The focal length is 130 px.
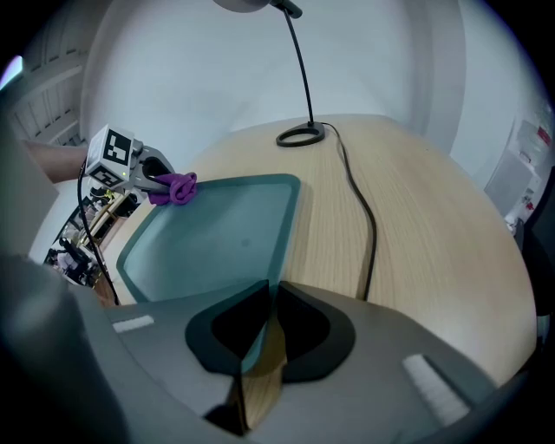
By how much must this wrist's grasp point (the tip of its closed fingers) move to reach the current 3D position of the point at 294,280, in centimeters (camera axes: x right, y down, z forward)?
(2.2, 0.1, 0.4)

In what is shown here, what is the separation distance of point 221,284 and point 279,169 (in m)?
0.217

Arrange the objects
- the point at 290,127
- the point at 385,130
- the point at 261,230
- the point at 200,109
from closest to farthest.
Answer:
the point at 261,230 → the point at 385,130 → the point at 290,127 → the point at 200,109

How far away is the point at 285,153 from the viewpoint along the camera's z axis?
0.974 ft

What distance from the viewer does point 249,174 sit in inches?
10.30

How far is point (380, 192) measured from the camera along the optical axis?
0.153 metres

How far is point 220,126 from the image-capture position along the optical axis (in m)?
0.723

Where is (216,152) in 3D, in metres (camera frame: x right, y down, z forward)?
(-0.253, -0.281, 0.476)

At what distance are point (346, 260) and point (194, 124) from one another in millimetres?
1167

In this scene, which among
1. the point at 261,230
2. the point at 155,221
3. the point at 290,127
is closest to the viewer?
the point at 261,230

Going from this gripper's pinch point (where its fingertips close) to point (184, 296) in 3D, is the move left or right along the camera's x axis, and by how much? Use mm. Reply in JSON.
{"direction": "left", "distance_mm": 106}

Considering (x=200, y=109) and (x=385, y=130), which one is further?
(x=200, y=109)

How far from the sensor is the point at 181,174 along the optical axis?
25.0 cm

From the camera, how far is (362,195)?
0.508ft

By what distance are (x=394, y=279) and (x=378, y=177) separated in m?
0.158

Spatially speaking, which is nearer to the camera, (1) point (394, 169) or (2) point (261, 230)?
(2) point (261, 230)

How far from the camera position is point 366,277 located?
96 millimetres

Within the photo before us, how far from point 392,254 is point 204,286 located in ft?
0.633

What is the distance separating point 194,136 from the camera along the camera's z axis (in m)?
0.799

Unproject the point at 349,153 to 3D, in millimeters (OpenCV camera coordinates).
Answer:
(153, -142, 238)

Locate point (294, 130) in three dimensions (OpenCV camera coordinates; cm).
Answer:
(5.4, -29.1, 37.4)

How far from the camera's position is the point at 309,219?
152mm

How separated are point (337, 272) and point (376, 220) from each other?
0.078m

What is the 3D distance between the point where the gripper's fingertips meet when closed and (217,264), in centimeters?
6.6

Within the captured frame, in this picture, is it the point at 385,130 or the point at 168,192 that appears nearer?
the point at 168,192

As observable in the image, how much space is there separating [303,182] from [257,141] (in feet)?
1.084

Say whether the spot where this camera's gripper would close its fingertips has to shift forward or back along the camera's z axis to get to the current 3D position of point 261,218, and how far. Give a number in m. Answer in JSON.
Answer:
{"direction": "forward", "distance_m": 0.059}
